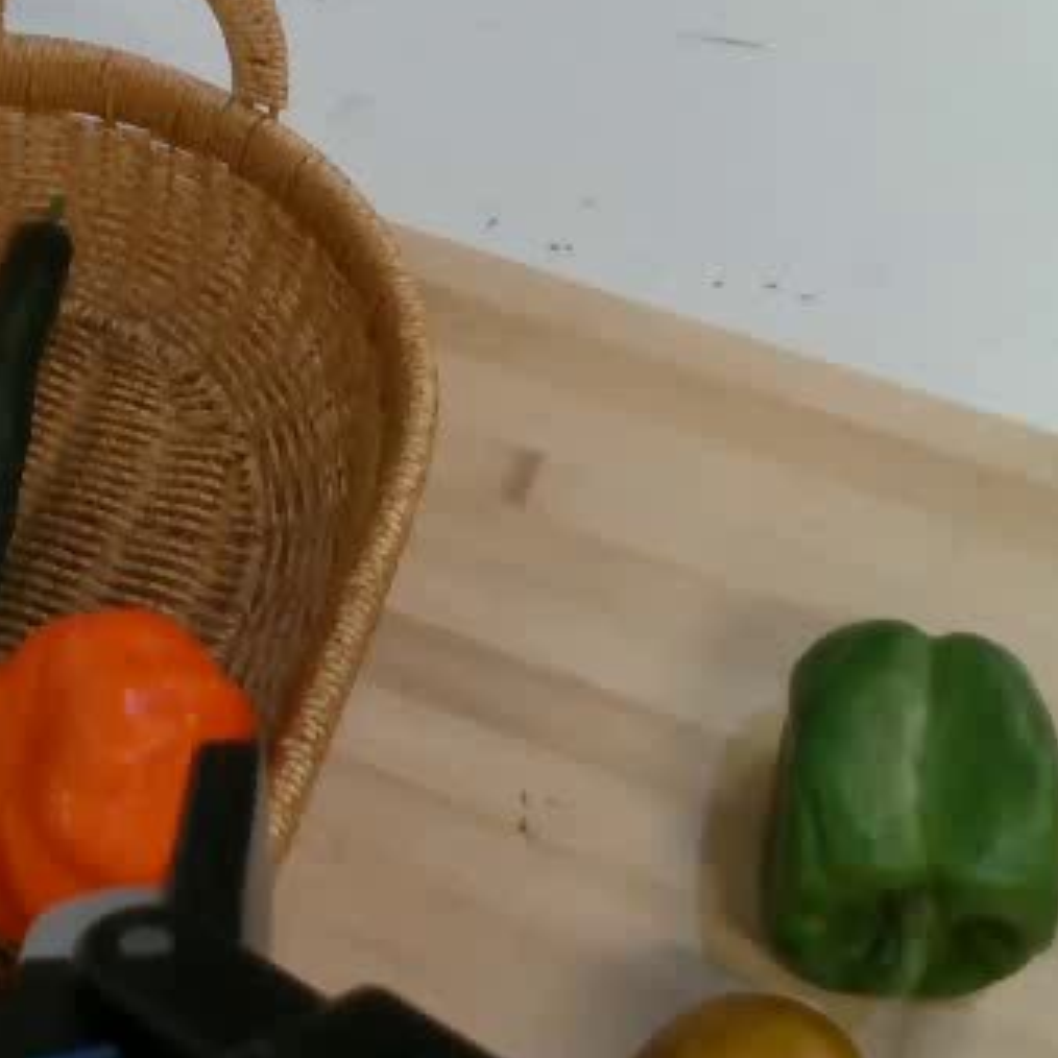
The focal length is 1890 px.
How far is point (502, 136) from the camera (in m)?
0.654
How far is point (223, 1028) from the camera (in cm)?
11.9
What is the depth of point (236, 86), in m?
0.552
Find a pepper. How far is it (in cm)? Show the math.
Position in the image: (921, 809)
Endpoints: (899, 994), (943, 637)
Apparent size = sqrt((943 - 899)^2 + (994 - 637)^2) = 360 px
True size: about 8.5 cm
Depth = focal length * true size / apparent size = 1890 * 8.5 / 360 = 44.6 cm
